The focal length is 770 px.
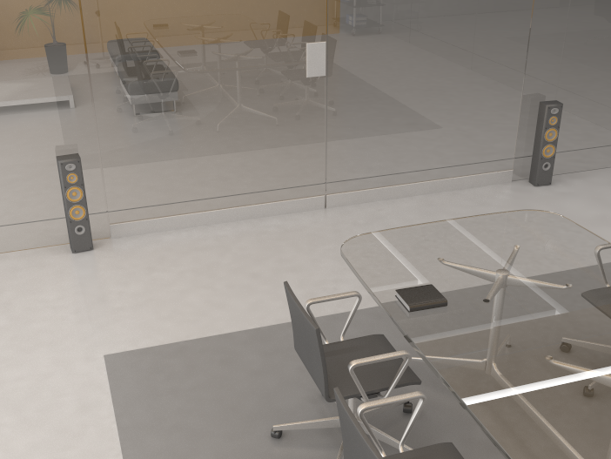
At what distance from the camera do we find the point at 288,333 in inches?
179

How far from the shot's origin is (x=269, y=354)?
434 centimetres

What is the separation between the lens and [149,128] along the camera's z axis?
18.1 feet

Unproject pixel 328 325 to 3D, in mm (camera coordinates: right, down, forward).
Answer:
(138, 576, 4630)

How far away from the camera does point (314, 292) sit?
5006 millimetres

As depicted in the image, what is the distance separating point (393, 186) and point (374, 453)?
13.5 feet

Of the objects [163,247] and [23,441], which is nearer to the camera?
[23,441]

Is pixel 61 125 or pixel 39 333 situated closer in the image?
pixel 39 333

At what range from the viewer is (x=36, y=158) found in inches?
211

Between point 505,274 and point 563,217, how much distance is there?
813 millimetres

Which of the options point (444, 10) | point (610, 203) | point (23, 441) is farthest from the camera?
point (610, 203)

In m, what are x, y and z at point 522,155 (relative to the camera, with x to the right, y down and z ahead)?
(1.85, -0.63, 6.69)

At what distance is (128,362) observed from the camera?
4.27m

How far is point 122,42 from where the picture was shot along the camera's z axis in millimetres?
5225

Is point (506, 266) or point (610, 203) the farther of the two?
point (610, 203)

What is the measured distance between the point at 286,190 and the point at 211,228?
67cm

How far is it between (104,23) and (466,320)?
3.25 metres

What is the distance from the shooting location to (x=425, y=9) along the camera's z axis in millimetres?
5851

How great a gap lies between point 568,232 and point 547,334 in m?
1.05

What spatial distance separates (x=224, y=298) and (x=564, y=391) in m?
2.55

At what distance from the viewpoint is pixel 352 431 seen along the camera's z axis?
104 inches

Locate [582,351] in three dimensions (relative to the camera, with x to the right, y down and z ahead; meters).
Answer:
(1.10, 0.49, 3.10)

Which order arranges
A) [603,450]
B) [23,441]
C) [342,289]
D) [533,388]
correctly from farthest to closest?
[342,289], [23,441], [533,388], [603,450]
